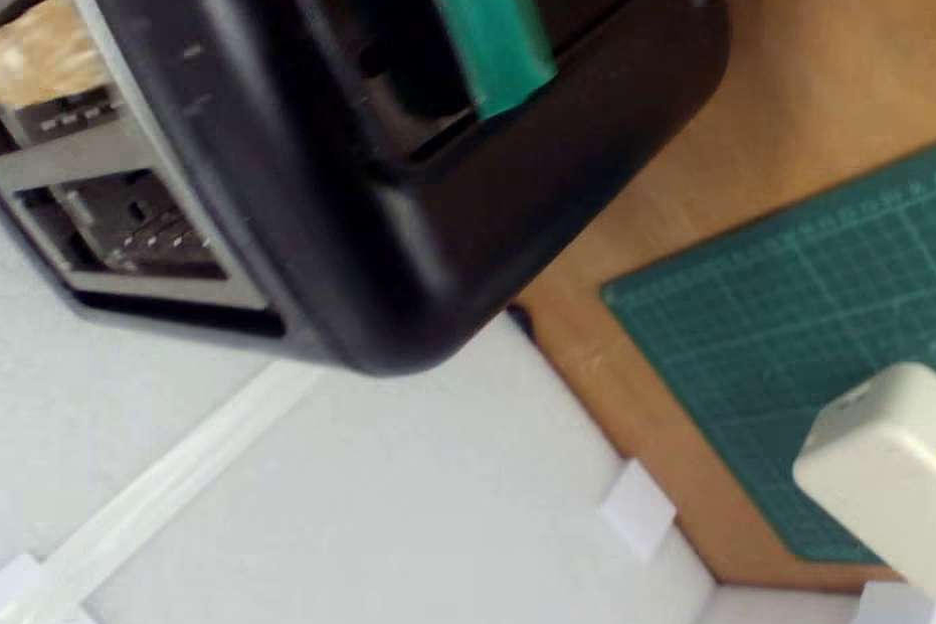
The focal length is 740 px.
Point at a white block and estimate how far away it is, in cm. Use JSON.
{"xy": [639, 510], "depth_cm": 78.7}
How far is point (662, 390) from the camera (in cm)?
69.3
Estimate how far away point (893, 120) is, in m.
0.42
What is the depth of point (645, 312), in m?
0.64
